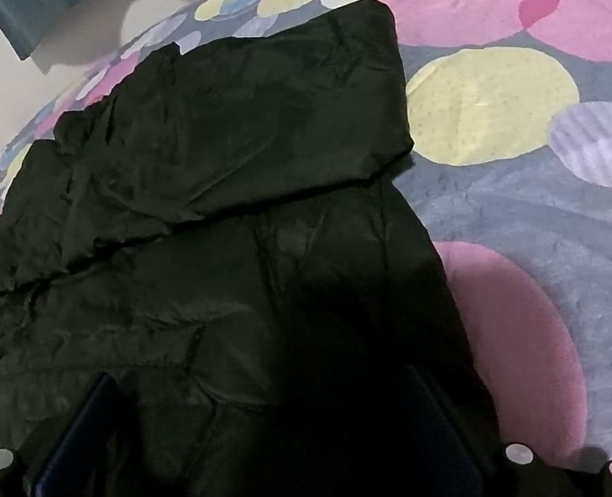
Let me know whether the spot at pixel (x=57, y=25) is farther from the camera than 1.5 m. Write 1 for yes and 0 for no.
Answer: 0
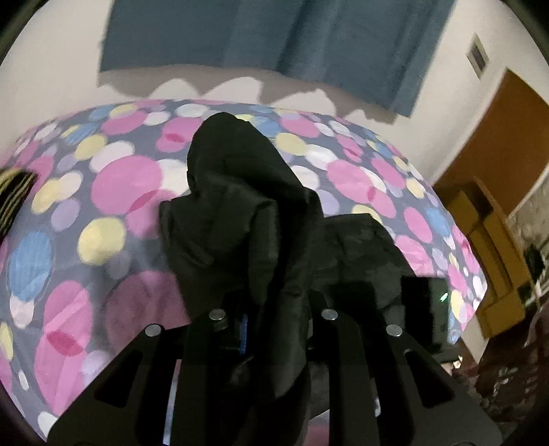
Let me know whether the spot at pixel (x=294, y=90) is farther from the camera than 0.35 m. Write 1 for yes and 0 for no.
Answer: 1
